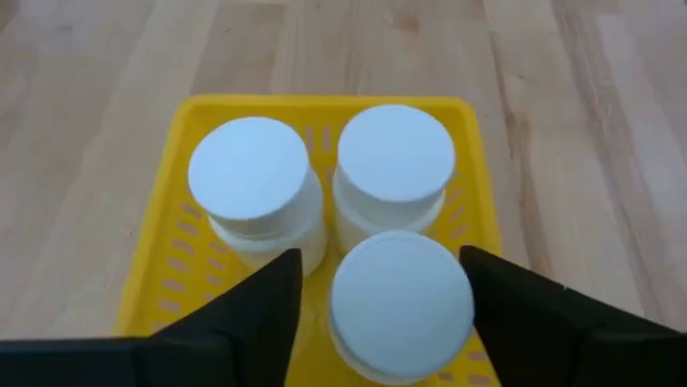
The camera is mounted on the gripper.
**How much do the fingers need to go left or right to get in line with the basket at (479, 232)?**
Right 33 millimeters.

